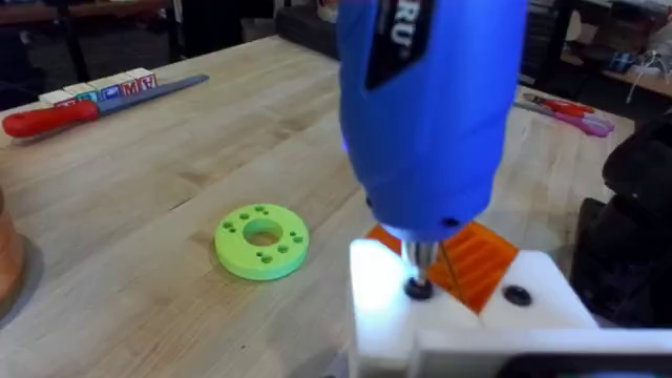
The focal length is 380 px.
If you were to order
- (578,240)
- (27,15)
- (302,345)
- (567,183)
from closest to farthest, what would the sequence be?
(302,345), (578,240), (567,183), (27,15)

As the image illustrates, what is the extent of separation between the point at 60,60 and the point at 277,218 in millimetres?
2992

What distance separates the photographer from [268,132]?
55.4 cm

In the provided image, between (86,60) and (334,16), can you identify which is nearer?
(334,16)

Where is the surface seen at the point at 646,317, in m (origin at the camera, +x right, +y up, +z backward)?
(0.292, -0.116, -0.356)

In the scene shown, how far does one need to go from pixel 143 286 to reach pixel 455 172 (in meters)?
0.319

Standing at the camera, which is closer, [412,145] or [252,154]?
[412,145]

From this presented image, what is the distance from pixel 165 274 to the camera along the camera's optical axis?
0.339m

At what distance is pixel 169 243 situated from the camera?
0.368m

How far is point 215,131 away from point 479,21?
50.8 centimetres

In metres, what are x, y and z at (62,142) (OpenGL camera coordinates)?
(-0.336, 0.063, -0.474)

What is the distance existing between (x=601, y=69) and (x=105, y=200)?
2.006m

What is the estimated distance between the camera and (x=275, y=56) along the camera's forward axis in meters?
0.804

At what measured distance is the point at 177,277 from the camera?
338mm

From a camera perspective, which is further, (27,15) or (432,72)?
(27,15)

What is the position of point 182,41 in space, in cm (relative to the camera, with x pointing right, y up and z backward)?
(-102.2, 102.6, -259.0)

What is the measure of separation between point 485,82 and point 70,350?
328mm

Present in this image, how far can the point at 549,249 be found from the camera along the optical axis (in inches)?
17.04

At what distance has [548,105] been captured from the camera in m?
0.759

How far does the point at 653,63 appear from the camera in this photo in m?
1.649

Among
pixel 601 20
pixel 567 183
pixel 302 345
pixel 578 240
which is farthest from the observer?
pixel 601 20

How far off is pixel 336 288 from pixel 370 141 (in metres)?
0.283

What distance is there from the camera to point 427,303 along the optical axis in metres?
0.109
